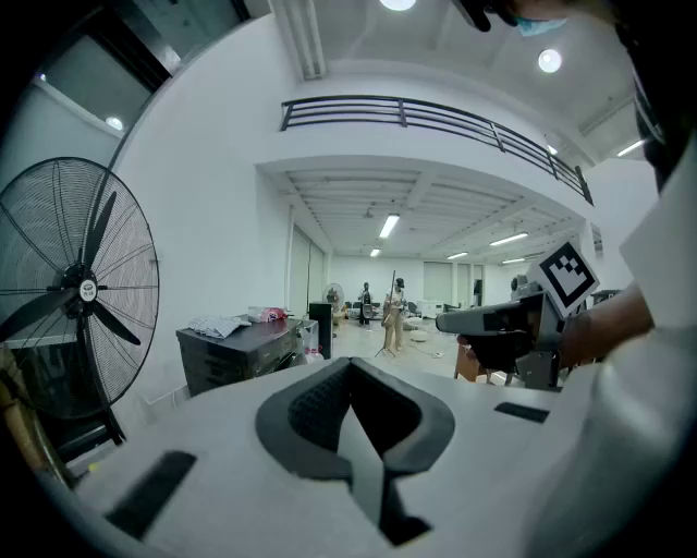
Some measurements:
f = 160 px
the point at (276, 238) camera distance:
7.2 feet.
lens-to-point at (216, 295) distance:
3.8 feet.
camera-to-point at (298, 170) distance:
6.6 feet.
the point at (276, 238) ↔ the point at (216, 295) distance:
4.2 feet.
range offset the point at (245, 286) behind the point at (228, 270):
0.9 feet.
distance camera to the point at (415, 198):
8.0 feet.
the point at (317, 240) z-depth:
14.9 feet.
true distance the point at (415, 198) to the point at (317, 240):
9.5 feet.
